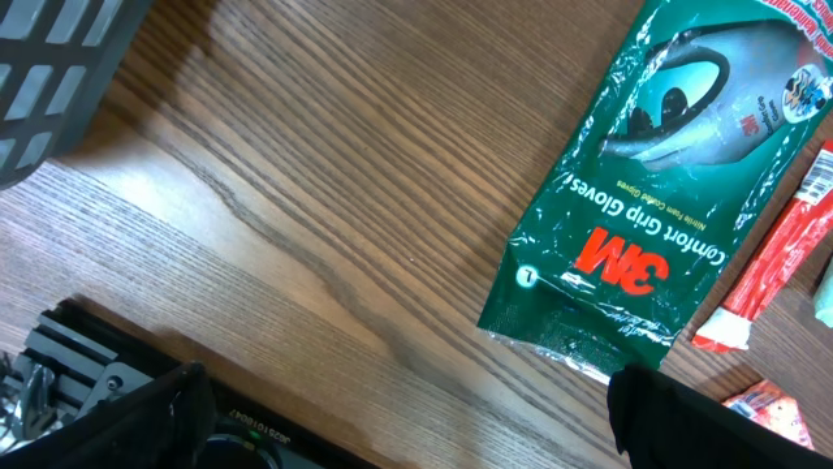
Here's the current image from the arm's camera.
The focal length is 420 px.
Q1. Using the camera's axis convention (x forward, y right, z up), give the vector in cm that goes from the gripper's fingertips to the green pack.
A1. 14.1, 16.6, 10.7

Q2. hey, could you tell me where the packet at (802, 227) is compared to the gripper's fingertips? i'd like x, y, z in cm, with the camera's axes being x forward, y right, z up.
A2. 17.4, 24.9, 3.9

